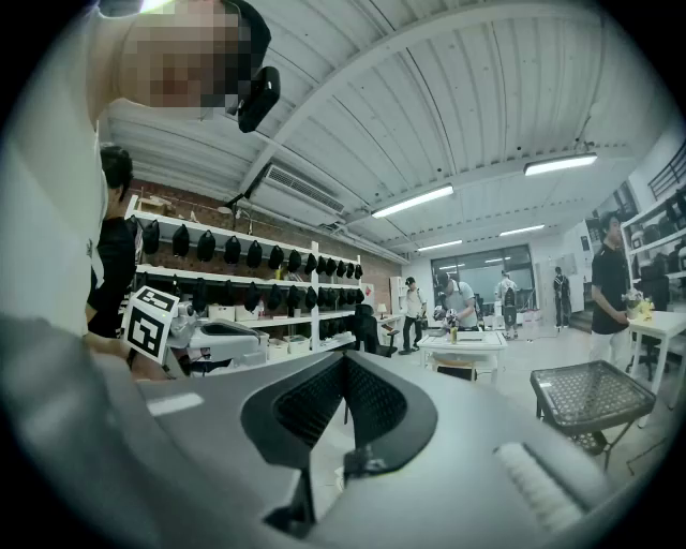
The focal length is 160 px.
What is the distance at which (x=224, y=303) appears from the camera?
125.1 centimetres

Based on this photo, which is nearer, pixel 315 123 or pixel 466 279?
pixel 315 123

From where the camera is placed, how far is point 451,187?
1593 millimetres

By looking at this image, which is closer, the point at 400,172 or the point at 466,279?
the point at 400,172

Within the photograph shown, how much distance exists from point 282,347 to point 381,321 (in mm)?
2366

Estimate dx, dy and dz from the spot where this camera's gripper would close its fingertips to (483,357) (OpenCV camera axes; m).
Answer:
(1.282, 0.729, 1.002)

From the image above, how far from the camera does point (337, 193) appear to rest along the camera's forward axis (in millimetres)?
2408

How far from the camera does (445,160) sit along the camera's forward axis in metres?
1.596

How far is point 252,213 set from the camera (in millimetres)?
2106

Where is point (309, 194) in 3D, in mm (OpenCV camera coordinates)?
(-475, -1035, 2002)

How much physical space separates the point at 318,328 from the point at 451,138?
2.707m

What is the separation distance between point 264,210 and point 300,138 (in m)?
1.139

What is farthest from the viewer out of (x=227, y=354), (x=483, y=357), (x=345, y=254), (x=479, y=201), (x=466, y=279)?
(x=466, y=279)

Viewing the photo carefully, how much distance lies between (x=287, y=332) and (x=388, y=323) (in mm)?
2420

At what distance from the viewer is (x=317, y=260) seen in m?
2.064

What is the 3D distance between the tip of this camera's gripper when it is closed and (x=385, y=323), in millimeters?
3768

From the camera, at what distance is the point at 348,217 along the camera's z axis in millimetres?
3067

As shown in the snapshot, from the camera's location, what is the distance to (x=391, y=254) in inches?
178.11

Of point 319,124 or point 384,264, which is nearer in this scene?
point 319,124

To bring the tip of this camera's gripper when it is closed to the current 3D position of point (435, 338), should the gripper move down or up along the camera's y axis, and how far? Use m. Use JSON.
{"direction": "down", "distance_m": 0.616}

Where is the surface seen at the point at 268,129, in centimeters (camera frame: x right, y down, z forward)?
(-73.3, -137.6, 116.2)

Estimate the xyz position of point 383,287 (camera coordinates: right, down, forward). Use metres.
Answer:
(1.143, 0.463, 4.744)

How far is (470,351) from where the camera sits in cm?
105.0

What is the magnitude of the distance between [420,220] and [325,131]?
2694 millimetres

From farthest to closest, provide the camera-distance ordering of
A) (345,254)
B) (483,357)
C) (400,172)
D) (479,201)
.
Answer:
(345,254) → (479,201) → (400,172) → (483,357)

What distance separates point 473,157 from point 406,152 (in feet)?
2.886

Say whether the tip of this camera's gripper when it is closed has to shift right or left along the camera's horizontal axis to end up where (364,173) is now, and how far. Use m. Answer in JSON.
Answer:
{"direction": "right", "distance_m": 0.274}
